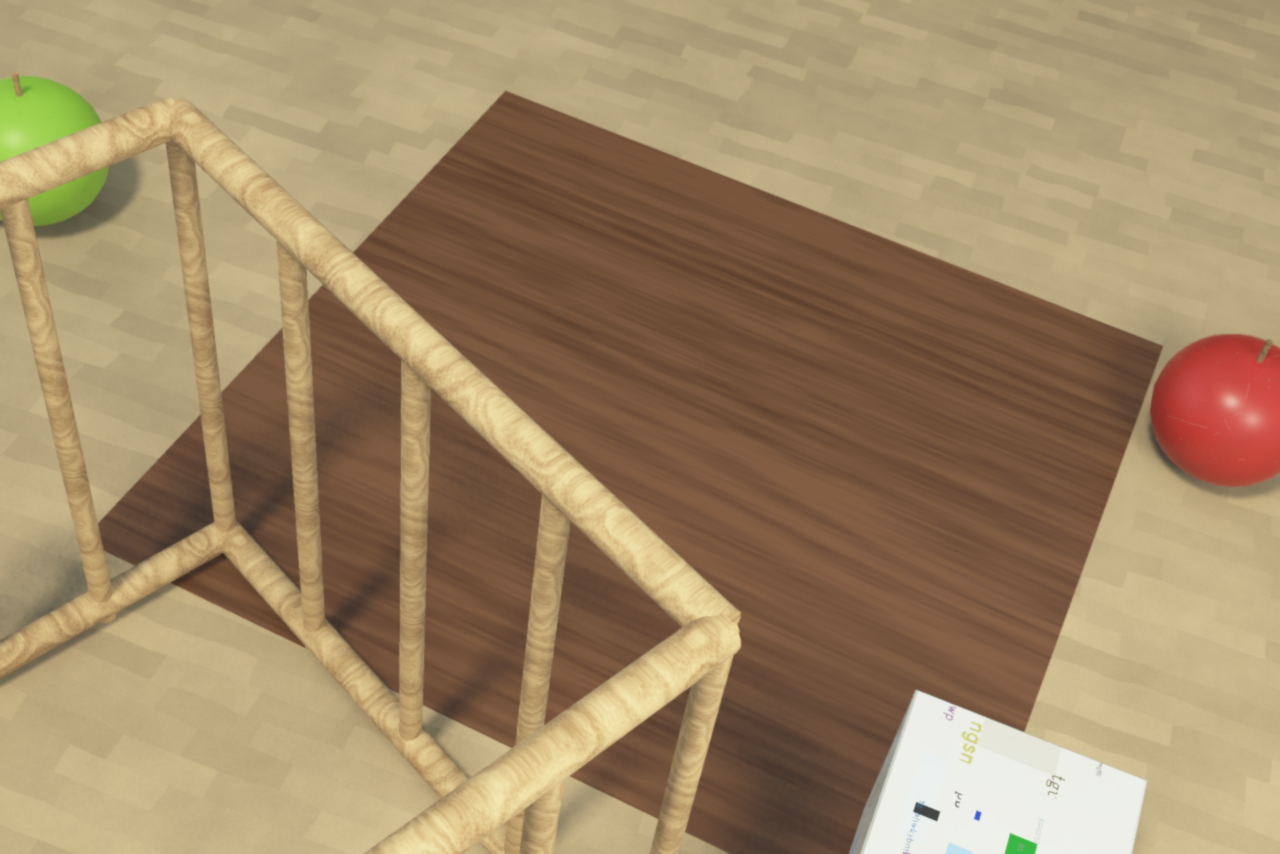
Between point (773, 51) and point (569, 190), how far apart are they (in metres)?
0.154

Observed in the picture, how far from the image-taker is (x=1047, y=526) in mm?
616

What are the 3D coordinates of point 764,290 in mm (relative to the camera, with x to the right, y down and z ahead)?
(52, -58, 686)

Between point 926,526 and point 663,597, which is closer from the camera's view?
point 663,597

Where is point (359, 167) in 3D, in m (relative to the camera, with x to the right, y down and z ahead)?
(-0.122, -0.113, 0.710)

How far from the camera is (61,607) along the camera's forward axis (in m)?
0.529

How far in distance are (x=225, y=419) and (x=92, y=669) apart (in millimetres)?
114

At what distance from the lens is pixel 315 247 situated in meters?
0.396

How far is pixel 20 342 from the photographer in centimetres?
62.0

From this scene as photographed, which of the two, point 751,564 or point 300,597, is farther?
point 751,564

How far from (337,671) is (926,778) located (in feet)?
0.632

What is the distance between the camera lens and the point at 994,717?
0.555 meters

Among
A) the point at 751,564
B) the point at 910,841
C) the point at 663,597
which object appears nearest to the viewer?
the point at 663,597

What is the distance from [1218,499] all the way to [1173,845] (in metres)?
0.159

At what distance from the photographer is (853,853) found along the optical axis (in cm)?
47.9

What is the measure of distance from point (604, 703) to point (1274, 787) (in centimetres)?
32.7

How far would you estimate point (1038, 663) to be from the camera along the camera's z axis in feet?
1.878

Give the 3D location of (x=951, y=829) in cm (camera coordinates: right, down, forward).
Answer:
(8.5, 11.0, 44.4)

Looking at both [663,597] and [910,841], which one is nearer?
[663,597]

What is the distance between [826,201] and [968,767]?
13.24 inches

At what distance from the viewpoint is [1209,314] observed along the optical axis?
708 mm

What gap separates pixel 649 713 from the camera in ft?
1.061

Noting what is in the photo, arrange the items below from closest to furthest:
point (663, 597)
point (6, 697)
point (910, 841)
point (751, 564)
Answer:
1. point (663, 597)
2. point (910, 841)
3. point (6, 697)
4. point (751, 564)
